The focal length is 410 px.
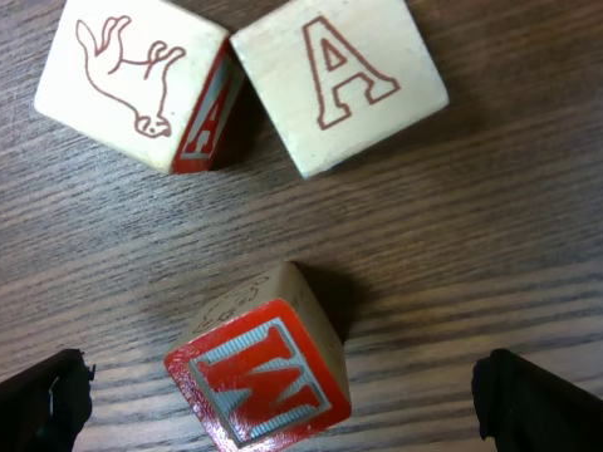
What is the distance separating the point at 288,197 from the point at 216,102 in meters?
0.033

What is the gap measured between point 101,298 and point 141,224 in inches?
1.00

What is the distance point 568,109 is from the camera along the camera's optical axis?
10.0cm

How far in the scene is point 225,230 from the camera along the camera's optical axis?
0.358 ft

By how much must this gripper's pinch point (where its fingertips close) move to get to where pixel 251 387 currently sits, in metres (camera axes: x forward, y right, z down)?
(-0.013, -0.006, -0.001)

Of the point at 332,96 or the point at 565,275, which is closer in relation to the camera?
the point at 332,96

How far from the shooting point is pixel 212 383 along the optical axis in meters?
0.083

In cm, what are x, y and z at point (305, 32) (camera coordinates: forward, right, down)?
(7.2, 0.1, -3.4)

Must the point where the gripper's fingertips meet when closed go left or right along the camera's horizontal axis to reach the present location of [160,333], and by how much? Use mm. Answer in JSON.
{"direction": "left", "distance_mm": 37}

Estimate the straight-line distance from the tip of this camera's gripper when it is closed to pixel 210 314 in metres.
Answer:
0.022

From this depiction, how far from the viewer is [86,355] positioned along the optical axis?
11.7 cm

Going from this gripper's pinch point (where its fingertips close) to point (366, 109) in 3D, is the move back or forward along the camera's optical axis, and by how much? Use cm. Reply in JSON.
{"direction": "back", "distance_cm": 2.1}

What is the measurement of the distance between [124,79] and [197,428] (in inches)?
3.86

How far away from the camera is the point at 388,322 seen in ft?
0.363

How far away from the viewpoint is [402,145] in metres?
0.103

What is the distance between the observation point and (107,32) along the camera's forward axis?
74mm

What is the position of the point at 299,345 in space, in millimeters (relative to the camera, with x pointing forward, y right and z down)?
(81, 0, 24)

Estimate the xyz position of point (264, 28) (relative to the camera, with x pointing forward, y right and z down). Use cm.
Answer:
(7.2, -0.7, -3.5)

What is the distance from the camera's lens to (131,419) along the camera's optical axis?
120 millimetres

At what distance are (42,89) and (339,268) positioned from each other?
0.078m

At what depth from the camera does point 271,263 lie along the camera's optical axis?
110 mm

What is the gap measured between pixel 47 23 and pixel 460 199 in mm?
116

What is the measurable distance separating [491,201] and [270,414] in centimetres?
7.4

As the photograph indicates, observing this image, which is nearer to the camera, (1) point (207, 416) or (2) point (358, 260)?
(1) point (207, 416)
